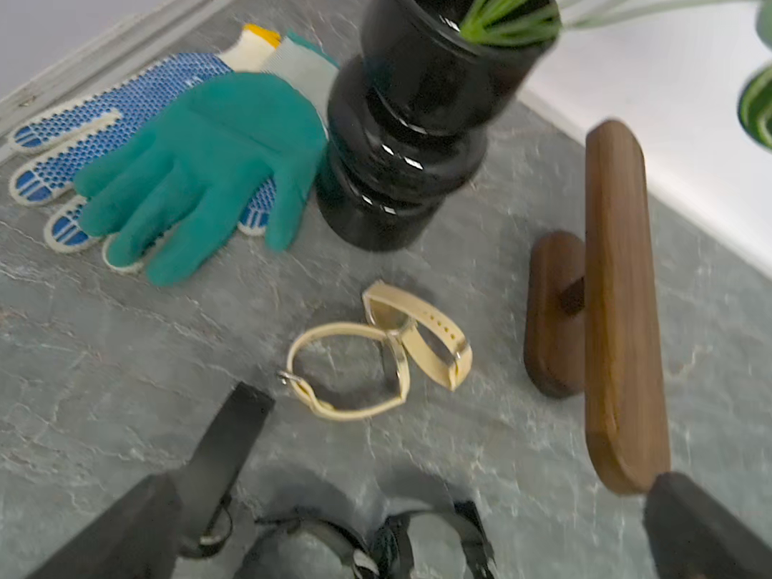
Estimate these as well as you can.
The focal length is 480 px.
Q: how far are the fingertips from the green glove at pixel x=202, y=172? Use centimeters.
Around 27.1 cm, I'd say.
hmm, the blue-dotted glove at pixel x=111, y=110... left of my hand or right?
From what I can see, left.
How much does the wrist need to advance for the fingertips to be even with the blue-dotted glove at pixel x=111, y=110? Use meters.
I'd say 0.264 m.
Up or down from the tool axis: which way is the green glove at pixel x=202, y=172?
The gripper should go down.
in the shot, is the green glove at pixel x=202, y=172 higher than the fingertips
Yes.
